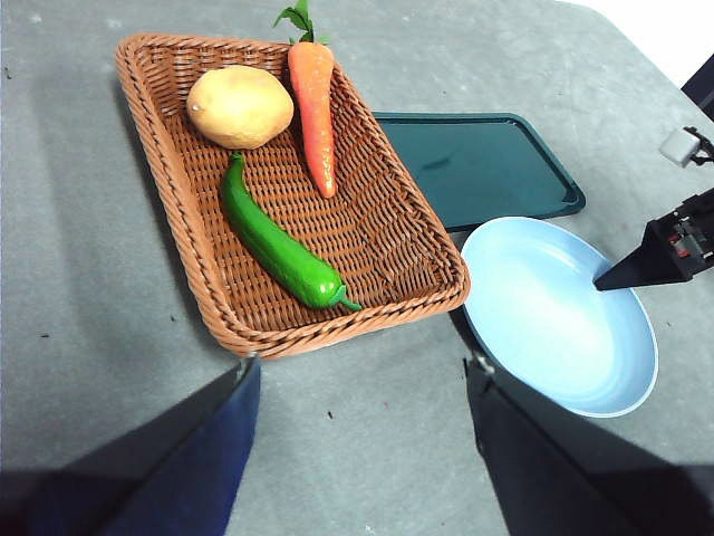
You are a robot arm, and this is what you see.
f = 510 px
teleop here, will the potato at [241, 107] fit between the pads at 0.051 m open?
no
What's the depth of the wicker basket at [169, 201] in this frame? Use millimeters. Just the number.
311
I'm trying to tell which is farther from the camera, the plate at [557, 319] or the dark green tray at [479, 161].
dark green tray
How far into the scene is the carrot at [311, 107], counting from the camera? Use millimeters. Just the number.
430
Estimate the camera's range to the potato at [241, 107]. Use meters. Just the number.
0.385
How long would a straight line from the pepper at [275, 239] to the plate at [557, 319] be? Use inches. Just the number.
10.8
